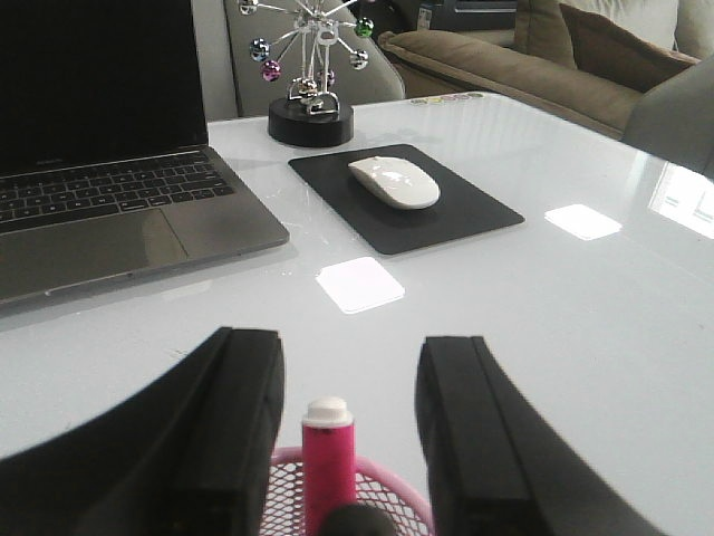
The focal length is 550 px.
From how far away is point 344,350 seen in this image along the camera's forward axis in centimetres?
35.8

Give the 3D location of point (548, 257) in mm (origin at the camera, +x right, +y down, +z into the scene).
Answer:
(166, 12, 479)

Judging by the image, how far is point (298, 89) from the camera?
0.659 m

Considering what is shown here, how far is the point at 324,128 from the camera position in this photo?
2.116 feet

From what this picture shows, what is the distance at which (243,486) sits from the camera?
0.074 metres

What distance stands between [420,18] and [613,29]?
0.737 m

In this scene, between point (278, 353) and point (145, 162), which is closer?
point (278, 353)

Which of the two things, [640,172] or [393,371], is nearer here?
[393,371]

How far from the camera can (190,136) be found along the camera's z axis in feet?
1.928

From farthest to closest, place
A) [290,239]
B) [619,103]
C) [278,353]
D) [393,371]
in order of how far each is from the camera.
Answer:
[619,103]
[290,239]
[393,371]
[278,353]

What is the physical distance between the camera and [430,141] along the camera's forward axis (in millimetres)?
704

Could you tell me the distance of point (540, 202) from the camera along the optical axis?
57.2 cm

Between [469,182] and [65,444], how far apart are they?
554 millimetres

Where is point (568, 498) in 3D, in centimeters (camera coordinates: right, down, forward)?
(2.6, 3.2, 6.9)

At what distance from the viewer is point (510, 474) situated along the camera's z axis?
7.5cm

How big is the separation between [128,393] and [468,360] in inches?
10.43

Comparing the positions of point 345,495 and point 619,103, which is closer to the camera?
point 345,495

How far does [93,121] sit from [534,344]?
45.0 cm

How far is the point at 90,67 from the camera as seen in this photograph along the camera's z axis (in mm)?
516

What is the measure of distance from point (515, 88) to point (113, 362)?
1270mm

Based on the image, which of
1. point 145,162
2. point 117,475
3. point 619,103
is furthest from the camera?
point 619,103

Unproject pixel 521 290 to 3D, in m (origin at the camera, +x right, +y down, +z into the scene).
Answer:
(0.129, 0.038, 0.433)

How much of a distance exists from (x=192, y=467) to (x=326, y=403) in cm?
8.9
